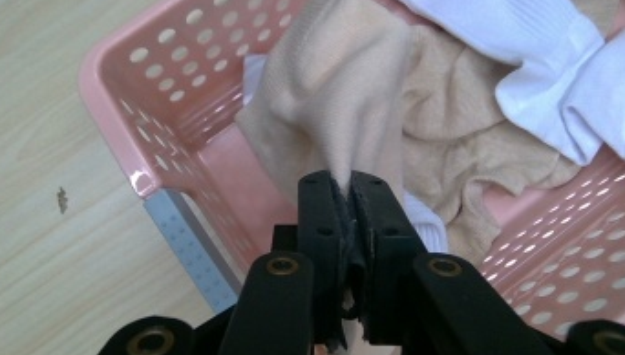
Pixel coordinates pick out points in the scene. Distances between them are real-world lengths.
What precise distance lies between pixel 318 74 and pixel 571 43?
0.583 feet

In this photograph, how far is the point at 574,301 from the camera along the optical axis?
17.2cm

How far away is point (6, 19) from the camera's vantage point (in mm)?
255

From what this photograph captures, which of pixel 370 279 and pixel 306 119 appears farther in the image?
pixel 306 119

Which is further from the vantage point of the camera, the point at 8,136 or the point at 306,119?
the point at 8,136

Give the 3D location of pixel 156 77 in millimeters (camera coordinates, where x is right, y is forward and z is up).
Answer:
(-77, 195, 49)

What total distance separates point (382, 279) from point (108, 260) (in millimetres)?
205

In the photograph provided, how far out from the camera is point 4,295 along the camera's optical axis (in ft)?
0.752

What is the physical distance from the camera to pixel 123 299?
0.228 m

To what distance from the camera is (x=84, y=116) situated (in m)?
0.245

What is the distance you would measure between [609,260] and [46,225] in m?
0.301

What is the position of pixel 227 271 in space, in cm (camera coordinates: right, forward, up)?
(-3.3, 15.4, -3.7)

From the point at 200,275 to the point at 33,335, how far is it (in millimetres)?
154

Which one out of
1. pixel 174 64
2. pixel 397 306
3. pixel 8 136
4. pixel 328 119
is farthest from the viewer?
pixel 8 136

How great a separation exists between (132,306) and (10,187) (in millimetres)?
107

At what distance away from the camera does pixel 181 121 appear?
235 millimetres

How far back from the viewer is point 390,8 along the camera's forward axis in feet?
0.815

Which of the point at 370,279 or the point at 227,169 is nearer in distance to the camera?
the point at 370,279

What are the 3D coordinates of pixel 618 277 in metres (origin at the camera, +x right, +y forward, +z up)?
(0.128, 0.167, -0.042)

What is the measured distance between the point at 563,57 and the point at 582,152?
0.054m

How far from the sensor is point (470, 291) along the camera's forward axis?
0.067 m

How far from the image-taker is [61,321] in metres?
0.227

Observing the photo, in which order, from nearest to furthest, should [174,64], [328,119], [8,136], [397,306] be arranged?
1. [397,306]
2. [328,119]
3. [174,64]
4. [8,136]
